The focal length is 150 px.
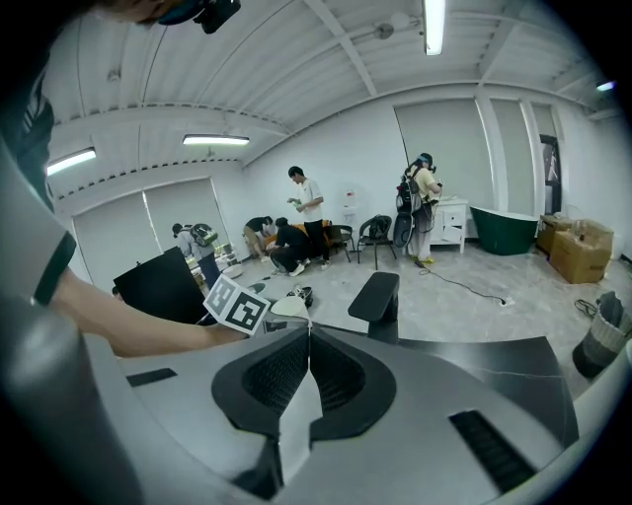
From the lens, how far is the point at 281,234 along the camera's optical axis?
2.22 metres

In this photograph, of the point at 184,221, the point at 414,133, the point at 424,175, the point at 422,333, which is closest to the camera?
the point at 422,333

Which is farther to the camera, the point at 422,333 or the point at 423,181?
the point at 423,181

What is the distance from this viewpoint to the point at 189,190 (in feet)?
8.39

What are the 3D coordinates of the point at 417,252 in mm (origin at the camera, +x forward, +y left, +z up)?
(1748, -1331, 13)

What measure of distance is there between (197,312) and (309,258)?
1.96 metres

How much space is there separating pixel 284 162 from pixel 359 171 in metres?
1.60

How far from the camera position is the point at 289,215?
3.31m

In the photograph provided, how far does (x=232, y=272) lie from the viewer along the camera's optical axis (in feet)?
8.99

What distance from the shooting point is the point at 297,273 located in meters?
2.30

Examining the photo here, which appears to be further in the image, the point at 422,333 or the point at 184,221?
the point at 184,221

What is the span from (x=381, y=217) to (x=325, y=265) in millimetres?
1090

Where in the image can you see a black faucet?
[377,295]

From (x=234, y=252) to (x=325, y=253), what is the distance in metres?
2.33

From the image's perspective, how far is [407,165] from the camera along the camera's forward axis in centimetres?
191.0

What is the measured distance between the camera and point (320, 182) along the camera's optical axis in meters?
2.69

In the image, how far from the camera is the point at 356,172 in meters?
2.31

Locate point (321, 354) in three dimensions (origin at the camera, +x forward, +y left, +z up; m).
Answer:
(0.087, -0.004, -0.067)
